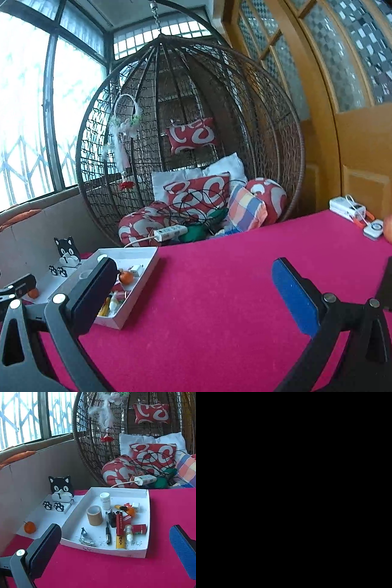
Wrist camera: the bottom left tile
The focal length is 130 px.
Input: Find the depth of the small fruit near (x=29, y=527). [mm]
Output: About 408 mm
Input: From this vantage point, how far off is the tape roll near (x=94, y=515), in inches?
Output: About 15.8 in
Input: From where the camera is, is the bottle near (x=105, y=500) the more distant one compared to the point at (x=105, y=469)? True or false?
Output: False
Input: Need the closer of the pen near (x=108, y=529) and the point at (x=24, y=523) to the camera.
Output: The pen near (x=108, y=529)
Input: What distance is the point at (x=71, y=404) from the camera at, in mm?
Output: About 1265 mm
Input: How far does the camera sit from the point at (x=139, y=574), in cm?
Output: About 24.6 cm
